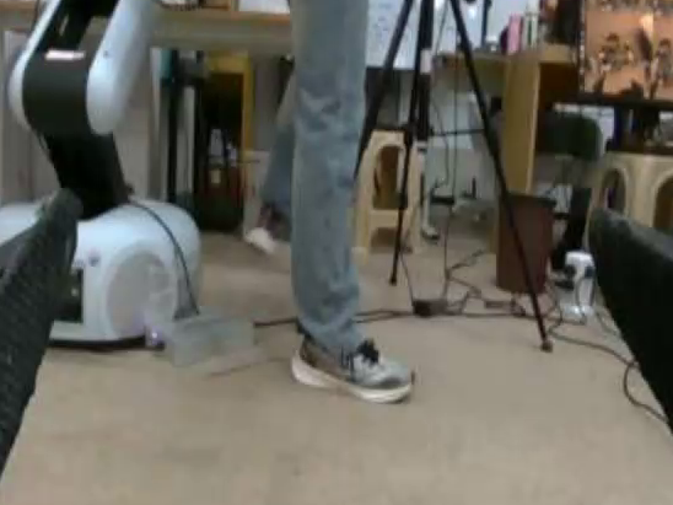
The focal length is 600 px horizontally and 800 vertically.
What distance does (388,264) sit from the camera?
2.336 metres

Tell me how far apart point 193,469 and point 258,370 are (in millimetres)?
383

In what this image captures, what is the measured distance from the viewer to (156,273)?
4.426 feet

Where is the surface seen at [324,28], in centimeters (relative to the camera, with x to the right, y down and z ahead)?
(-2.3, -32.6, 116.5)

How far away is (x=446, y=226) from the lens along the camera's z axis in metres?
3.062

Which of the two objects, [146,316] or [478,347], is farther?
[478,347]

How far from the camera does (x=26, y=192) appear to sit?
2.486 meters

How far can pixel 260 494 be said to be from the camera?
2.940 ft

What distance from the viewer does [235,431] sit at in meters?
1.063

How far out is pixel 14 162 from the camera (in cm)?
237.9

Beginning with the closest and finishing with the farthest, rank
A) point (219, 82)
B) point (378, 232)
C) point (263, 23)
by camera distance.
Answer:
point (263, 23), point (378, 232), point (219, 82)

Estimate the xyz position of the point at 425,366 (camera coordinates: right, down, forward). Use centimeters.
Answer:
(20.8, 20.1, 144.3)

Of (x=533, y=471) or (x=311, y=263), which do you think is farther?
(x=311, y=263)

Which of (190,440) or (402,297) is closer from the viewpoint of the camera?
(190,440)

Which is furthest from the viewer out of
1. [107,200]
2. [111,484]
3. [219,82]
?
[219,82]

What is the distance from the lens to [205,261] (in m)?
2.178

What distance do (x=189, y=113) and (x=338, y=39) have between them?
2167 millimetres

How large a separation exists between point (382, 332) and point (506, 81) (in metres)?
1.287

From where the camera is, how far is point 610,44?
2045 mm

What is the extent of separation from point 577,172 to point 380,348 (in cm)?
195.2

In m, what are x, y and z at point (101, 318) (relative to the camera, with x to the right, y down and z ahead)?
(-0.514, 0.109, 1.285)

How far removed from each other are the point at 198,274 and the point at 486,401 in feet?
2.388

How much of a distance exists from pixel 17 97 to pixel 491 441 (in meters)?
1.107
